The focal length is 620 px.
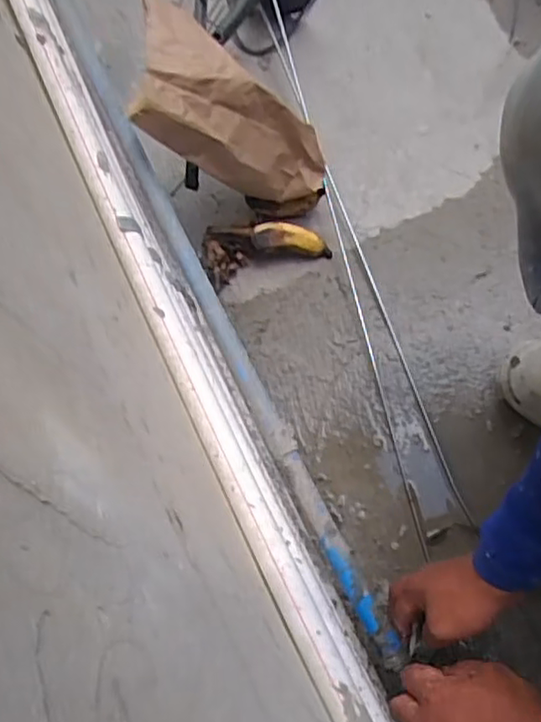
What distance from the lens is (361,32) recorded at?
3.082 feet

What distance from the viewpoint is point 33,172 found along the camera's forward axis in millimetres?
422

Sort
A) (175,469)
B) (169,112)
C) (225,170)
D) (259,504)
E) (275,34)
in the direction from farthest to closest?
(275,34)
(225,170)
(169,112)
(259,504)
(175,469)

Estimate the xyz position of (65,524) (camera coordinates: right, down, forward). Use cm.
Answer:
(-5.5, 4.7, 17.4)

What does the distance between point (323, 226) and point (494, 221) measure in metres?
0.222

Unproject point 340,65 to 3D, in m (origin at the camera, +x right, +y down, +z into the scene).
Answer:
(0.105, -0.393, 0.919)

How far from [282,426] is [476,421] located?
259 mm

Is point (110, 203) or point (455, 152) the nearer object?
point (110, 203)

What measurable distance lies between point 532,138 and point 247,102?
0.393m

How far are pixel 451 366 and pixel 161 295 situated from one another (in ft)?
1.221

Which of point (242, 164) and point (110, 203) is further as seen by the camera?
point (242, 164)

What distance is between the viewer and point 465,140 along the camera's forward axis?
0.857 m

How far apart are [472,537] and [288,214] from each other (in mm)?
465

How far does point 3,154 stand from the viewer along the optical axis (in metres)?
0.373

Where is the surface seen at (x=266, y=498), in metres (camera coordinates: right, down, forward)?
(0.000, 0.112, 0.482)

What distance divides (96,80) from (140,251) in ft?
0.943

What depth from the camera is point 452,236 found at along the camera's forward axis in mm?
813

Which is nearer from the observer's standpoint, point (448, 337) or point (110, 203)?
point (110, 203)

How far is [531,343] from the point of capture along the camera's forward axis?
69.0 cm

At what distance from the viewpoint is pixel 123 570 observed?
199mm

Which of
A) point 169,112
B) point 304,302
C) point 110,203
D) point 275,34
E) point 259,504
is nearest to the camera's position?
point 259,504

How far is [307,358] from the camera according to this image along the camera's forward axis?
780 mm

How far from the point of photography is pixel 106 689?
5.62 inches
